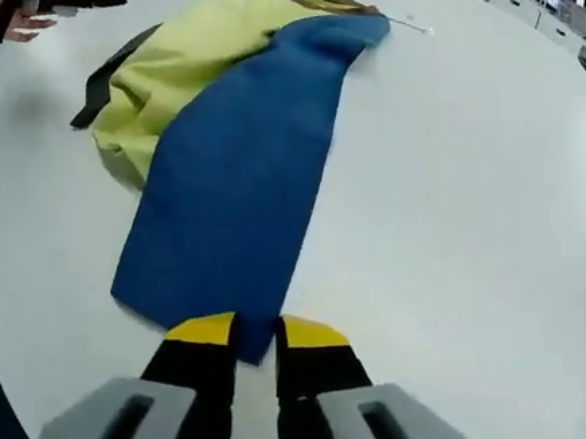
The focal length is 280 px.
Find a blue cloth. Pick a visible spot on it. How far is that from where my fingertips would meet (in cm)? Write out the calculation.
Where the fingertips would meet: pixel (276, 296), depth ~ 12.8 cm
Blue cloth: pixel (217, 235), depth ~ 13.5 cm
Forward = object depth - fingertip depth = 13.5 - 12.8 = 0.7 cm
Right of the fingertips ~ -2.8 cm
Down from the fingertips ~ -2.9 cm
Straight-line distance = sqrt(forward**2 + right**2 + down**2) = sqrt(0.7**2 + (-2.8)**2 + (-2.9)**2) = 4.1 cm
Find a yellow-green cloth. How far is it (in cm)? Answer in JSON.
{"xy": [219, 32], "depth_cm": 25.8}
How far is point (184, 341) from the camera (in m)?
0.085
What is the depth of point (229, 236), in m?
0.135
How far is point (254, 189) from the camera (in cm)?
14.6
